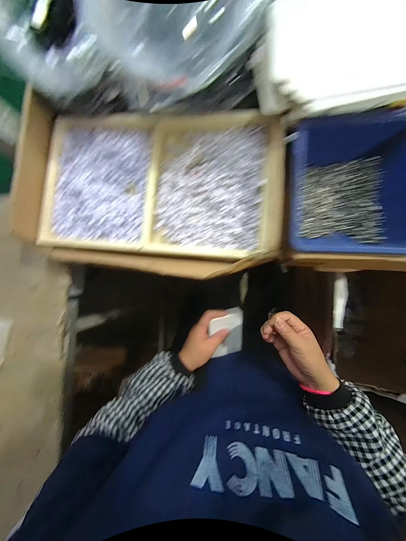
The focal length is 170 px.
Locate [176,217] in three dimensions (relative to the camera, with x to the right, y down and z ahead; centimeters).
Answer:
(-3.8, -7.6, 24.3)

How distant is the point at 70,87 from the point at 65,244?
0.19m

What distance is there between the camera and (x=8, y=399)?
284 millimetres

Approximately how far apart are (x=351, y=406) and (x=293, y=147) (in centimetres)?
34.4

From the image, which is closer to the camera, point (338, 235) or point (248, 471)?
point (248, 471)

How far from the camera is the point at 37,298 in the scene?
0.29 meters

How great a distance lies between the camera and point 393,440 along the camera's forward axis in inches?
9.41

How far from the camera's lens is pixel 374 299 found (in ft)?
2.28

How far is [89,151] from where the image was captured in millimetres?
251

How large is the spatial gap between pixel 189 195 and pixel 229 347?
314 millimetres

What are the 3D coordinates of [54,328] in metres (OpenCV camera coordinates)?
(-0.240, 0.093, 0.277)

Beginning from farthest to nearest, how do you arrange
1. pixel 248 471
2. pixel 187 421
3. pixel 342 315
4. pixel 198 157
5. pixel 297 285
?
pixel 297 285 → pixel 342 315 → pixel 198 157 → pixel 187 421 → pixel 248 471

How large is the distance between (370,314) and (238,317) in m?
0.73

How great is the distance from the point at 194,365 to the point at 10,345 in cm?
31.2

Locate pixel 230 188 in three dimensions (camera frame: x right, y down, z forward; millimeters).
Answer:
(37, -112, 234)

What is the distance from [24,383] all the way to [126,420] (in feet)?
0.59

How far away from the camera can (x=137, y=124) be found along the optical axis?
249mm

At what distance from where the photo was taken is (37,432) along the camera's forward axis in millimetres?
267

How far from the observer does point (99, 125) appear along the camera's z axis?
25.7 cm

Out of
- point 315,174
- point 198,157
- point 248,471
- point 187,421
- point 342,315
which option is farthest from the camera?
point 342,315

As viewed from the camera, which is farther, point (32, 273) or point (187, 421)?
point (32, 273)

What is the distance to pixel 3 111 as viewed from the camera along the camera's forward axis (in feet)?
0.70

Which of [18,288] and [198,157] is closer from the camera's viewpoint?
[198,157]
